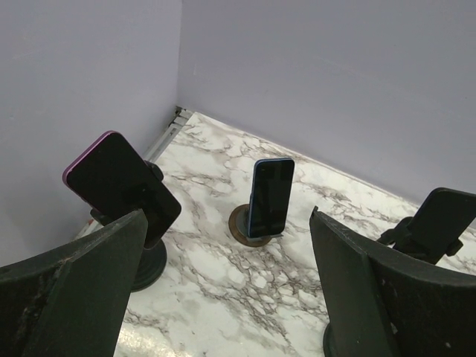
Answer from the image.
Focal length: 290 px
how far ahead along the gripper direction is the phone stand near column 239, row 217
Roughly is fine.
0.23 m
